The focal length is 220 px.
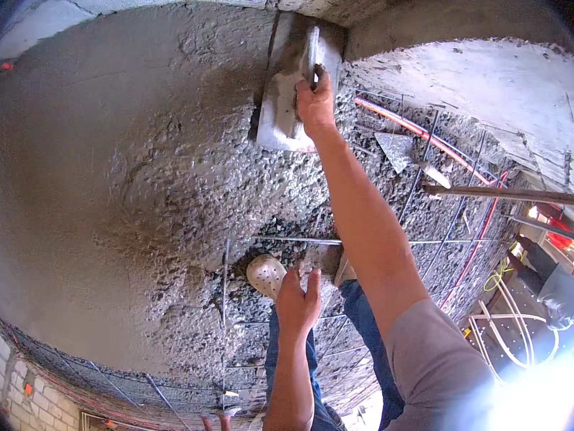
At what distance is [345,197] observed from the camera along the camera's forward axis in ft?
1.040

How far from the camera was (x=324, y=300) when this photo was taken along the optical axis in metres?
0.852

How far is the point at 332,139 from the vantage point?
319 mm

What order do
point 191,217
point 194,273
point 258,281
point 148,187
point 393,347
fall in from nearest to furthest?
point 393,347, point 148,187, point 191,217, point 194,273, point 258,281

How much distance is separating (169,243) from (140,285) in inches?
7.26

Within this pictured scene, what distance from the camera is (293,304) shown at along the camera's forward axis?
0.348 metres

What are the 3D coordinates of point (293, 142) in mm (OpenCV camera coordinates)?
(14, -152, 446)

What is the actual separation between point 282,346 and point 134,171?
0.462m

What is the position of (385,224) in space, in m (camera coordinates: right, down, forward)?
(0.134, 0.012, 0.280)

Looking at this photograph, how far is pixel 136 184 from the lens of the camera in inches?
15.89

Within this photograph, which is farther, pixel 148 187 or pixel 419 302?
pixel 148 187

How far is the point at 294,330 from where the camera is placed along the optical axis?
328 mm

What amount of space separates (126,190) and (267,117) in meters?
0.354

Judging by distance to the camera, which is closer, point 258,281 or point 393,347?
point 393,347

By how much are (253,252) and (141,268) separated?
13.52 inches

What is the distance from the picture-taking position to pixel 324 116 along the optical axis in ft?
1.058

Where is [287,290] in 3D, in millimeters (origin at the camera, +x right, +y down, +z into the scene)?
(1, 130, 370)

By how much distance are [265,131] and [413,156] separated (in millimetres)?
523

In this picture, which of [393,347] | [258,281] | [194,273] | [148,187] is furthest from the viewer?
[258,281]

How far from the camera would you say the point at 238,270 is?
2.247 ft

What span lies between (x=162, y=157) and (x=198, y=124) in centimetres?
10.2

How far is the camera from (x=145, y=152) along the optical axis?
38.5cm
